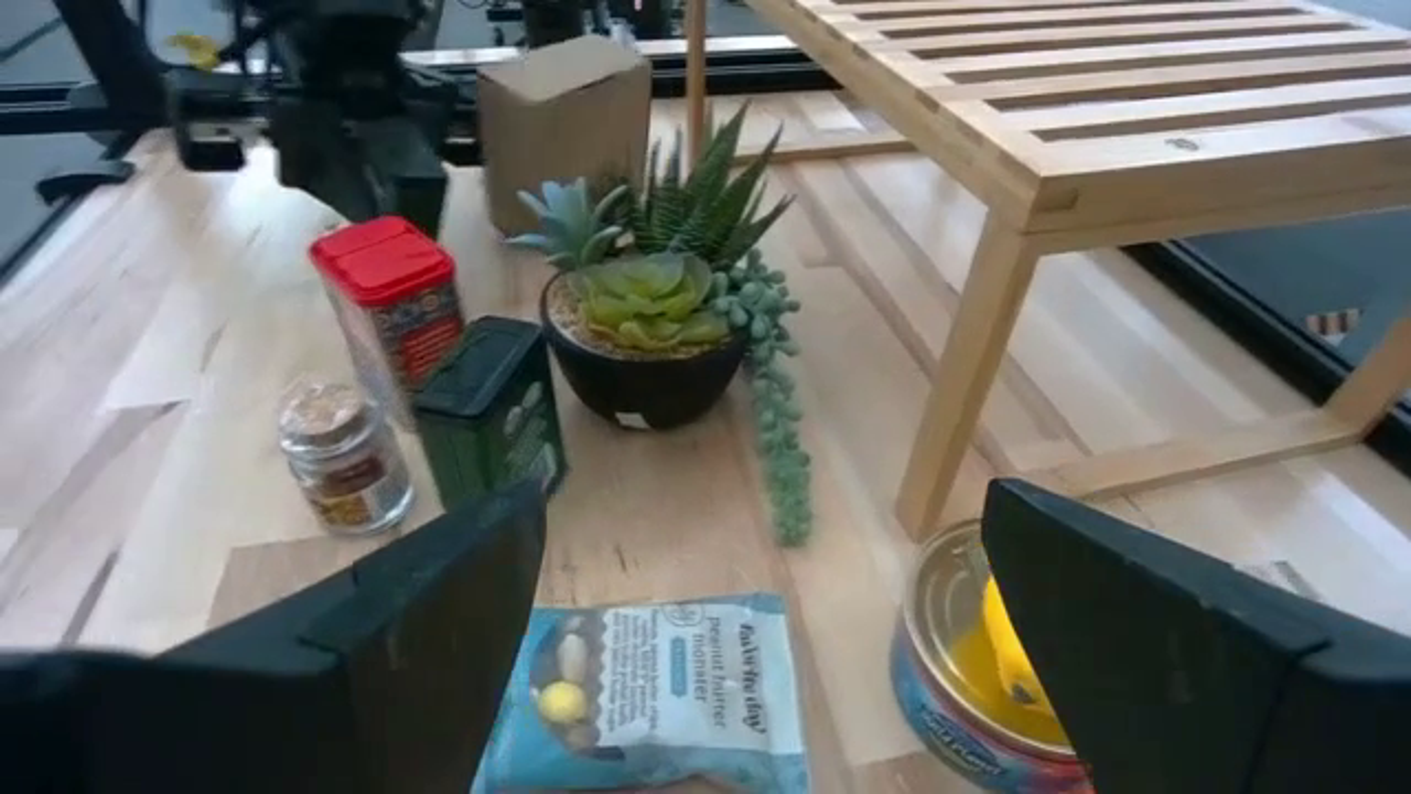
For a narrow frame that holds only half the photo, right or left, which half should go in so the tiny round jar at pixel [336, 433] is excluded?

right

If this photo were mirrored left-to-right, would the tiny round jar at pixel [336, 433] then appear to the left of the blue packet at pixel [649, 702]?

no

Suppose the image is cut down the middle and the two halves trade places. Would the dark green tin at pixel [481, 404] then sit in the left-hand half?

no

If the camera pans steadily, which direction, right or left, makes the dark green tin at pixel [481, 404] drop out of view soonest?

right

